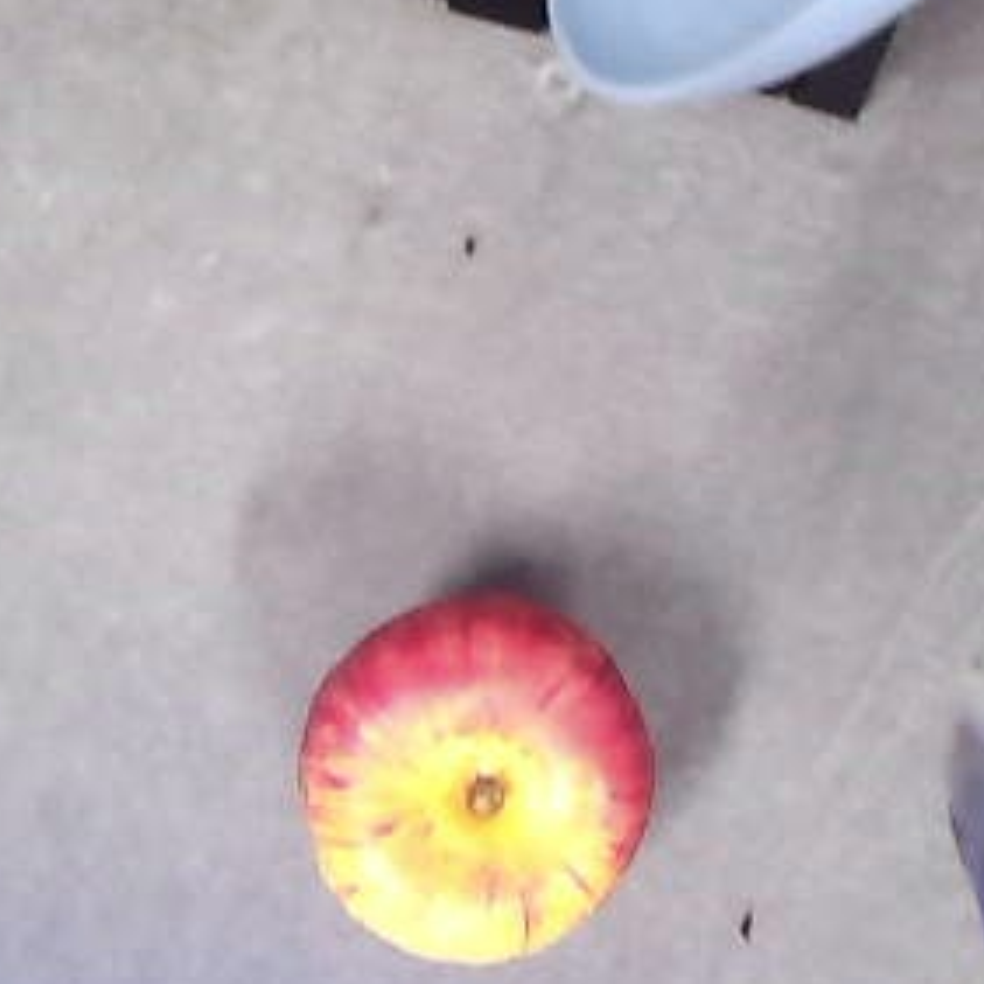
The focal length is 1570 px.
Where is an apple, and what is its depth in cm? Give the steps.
Location: (474, 751)
Endpoints: (477, 597), (477, 961)
Size in the image = 961 − 597 = 364 px
Actual size ≈ 6.8 cm
Depth = focal length × actual size / size in the image = 1570 × 6.8 / 364 = 29.3 cm
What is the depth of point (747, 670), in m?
0.351
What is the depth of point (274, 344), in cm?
37.3
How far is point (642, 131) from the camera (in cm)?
37.0
